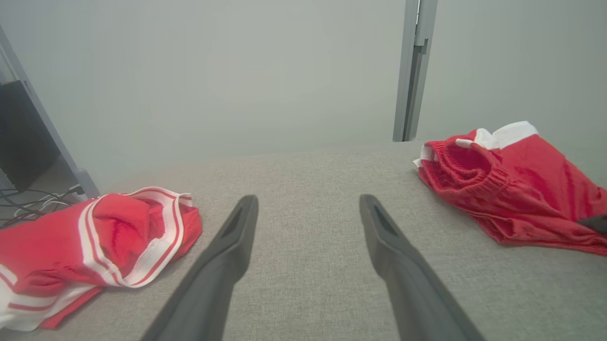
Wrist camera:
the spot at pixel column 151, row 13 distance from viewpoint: 22.2 inches
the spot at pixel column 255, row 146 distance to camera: 28.7 inches
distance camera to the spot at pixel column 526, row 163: 9.9 inches
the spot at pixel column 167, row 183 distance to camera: 15.0 inches
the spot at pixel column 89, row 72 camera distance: 24.4 inches
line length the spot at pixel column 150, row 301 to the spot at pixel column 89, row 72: 26.4 inches
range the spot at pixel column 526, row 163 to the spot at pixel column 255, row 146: 23.8 inches
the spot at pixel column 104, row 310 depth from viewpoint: 8.0 inches
